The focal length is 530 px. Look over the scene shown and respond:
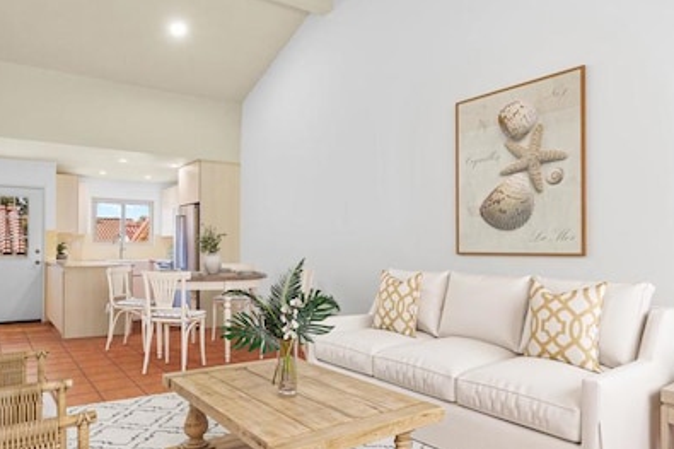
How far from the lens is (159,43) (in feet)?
19.2

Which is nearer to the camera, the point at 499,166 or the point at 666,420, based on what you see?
the point at 666,420

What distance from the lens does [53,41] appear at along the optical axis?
5.52m

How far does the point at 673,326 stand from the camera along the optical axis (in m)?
2.80

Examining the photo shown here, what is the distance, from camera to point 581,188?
3400 millimetres

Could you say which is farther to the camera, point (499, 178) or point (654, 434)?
point (499, 178)

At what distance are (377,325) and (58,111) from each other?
14.8 ft

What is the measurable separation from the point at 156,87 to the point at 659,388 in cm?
612

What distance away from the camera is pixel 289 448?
75.4 inches

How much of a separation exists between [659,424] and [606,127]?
1.71 metres

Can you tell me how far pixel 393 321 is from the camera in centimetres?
392

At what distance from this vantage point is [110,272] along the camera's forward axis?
5875mm

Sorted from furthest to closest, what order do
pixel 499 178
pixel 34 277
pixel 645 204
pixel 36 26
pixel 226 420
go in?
pixel 34 277
pixel 36 26
pixel 499 178
pixel 645 204
pixel 226 420

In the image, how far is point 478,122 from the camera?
13.3 feet

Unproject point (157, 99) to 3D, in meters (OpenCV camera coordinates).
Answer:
(-2.27, -1.58, 6.73)

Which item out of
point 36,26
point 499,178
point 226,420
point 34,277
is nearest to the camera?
point 226,420

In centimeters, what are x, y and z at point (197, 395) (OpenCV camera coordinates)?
(-66, 80, 249)

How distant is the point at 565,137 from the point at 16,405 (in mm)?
3316

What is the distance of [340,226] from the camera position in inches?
213

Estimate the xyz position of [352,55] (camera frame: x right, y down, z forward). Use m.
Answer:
(0.15, -1.68, 5.32)

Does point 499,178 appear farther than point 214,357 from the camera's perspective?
No

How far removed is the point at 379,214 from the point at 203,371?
8.22 feet

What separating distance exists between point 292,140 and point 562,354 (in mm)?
4066
